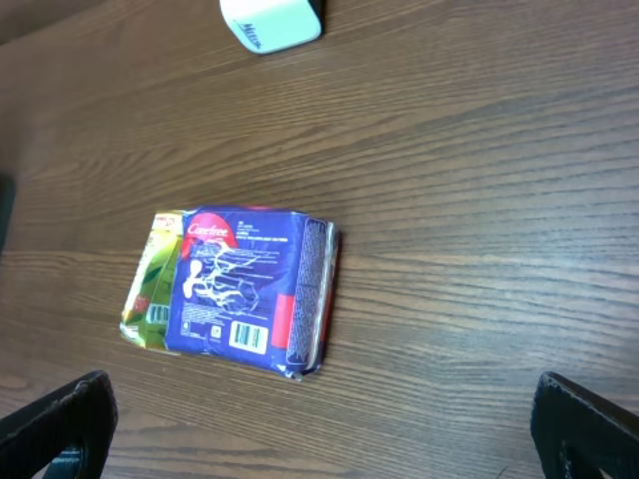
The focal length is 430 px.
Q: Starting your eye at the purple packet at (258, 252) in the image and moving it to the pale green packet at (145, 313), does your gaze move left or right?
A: Left.
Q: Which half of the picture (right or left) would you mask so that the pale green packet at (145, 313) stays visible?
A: Right.
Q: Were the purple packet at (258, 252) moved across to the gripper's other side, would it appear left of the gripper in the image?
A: No.
